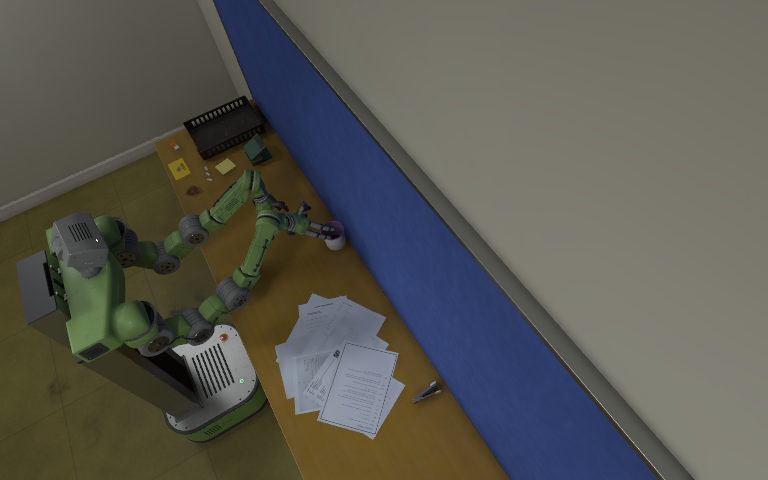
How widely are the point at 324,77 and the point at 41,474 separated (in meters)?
2.496

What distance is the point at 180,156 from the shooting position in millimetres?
2471

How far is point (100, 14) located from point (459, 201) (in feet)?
9.395

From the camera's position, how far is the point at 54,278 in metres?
1.518

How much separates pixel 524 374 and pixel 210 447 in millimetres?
1983

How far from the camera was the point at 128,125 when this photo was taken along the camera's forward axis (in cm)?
336.9

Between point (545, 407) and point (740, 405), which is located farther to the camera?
point (545, 407)

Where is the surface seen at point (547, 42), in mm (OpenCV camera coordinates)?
(164, -198, 498)

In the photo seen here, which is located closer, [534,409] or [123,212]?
[534,409]

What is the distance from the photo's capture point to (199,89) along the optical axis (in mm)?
3450

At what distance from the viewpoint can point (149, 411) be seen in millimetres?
2540

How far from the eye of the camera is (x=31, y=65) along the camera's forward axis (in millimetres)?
2821

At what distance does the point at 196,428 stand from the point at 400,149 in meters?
1.803

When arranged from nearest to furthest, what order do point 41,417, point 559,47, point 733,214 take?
1. point 733,214
2. point 559,47
3. point 41,417

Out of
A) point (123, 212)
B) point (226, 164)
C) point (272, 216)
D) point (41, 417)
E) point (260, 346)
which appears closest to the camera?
point (272, 216)

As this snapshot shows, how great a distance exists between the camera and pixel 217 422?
226.4 centimetres

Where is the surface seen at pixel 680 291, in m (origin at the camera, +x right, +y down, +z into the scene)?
(0.300, 0.052, 0.502)

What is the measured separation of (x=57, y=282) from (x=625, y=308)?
1.591 metres

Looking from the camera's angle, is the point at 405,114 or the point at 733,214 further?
the point at 405,114

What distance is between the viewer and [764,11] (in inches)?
12.26

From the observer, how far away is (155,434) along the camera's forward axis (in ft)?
8.112

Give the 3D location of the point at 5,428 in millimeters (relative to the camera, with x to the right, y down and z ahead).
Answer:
(-1959, 975, 2567)

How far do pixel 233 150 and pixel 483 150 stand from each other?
6.467ft
